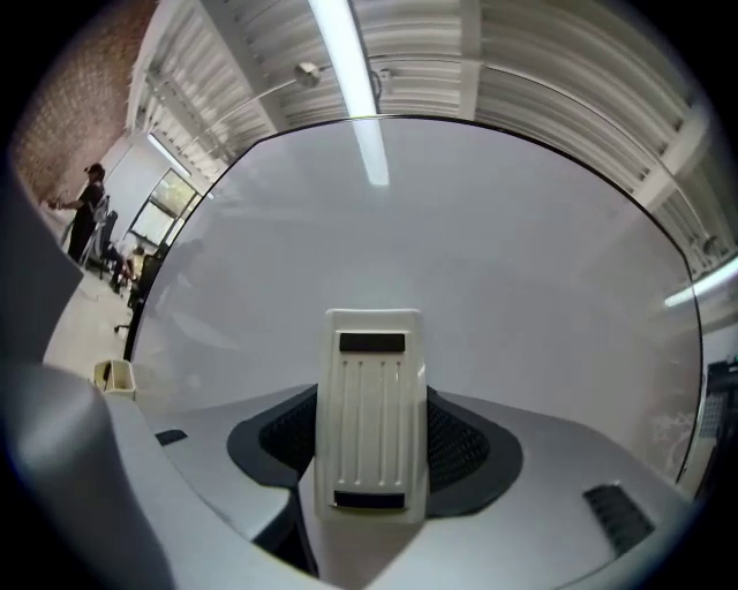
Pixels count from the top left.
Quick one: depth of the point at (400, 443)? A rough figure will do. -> 3 inches
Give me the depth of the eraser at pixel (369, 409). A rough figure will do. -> 3 inches
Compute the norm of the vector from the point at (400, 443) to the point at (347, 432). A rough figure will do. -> 1 inch
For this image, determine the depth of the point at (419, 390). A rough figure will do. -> 3 inches
